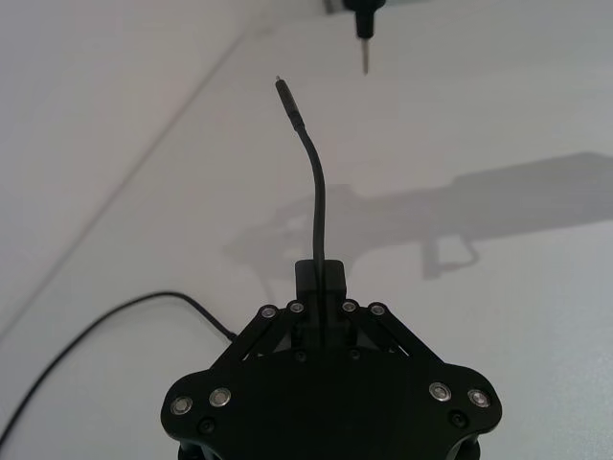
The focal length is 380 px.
Could you estimate how much farther point (x=191, y=178) is from the camera than point (x=561, y=389)?
A: 33.4 centimetres B: 23.3 centimetres
=> B: 23.3 centimetres
Need depth of point (x=360, y=274) from the camera.
A: 62.7 centimetres B: 14.2 centimetres C: 131.8 centimetres D: 29.8 centimetres
=> D: 29.8 centimetres
does the camera sit more than 31 centimetres from point (x=437, y=107)
A: Yes B: No
=> A: Yes
What's nearer the camera in this picture, point (x=521, y=184) or point (x=264, y=103)?
A: point (x=264, y=103) B: point (x=521, y=184)
=> B: point (x=521, y=184)
Report the depth value at point (x=430, y=259).
A: 29.5 centimetres B: 50.0 centimetres C: 17.4 centimetres D: 84.9 centimetres
=> A: 29.5 centimetres
How far off is point (x=561, y=389) from point (x=521, y=184)?
A: 17.0 centimetres B: 7.9 centimetres
=> A: 17.0 centimetres
